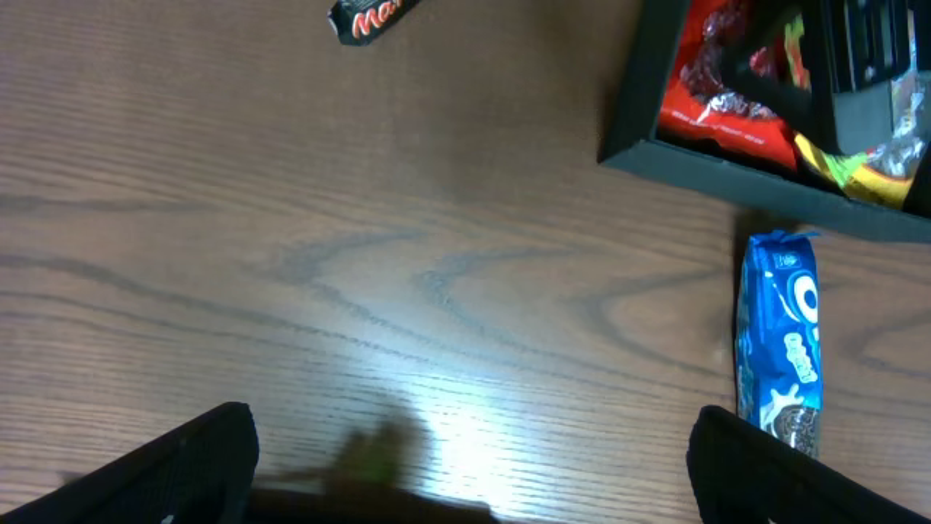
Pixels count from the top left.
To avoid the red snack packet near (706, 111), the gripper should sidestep left.
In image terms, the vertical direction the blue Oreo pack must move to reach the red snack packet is up.
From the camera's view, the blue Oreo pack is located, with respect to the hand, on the right.
